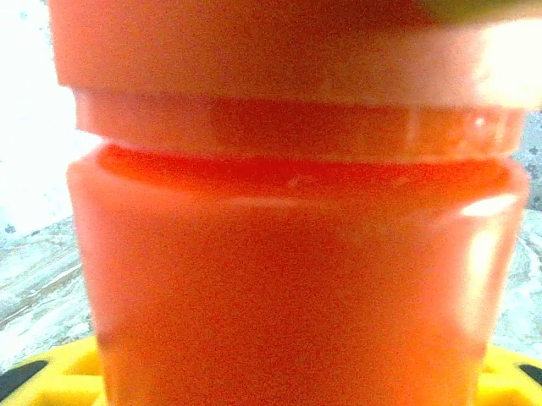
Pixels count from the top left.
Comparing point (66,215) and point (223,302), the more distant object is point (66,215).
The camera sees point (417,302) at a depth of forty-five millimetres.
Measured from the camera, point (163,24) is thirty-nine millimetres away.
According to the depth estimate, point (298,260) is forty-two millimetres from the camera.
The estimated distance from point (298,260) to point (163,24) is thirty-three millimetres.
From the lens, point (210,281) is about forty-four millimetres away.
